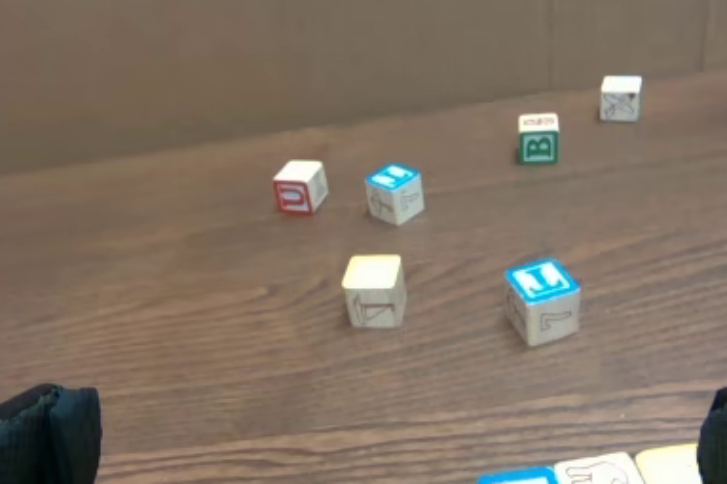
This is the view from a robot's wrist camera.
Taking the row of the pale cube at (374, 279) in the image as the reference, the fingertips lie below it.
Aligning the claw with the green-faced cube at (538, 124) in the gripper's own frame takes 125 millimetres right and 82 millimetres down.
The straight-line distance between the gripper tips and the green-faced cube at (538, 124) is 409 millimetres.
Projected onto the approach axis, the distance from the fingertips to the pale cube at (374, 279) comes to 216 millimetres.
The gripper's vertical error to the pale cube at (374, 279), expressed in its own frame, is 115 millimetres down.
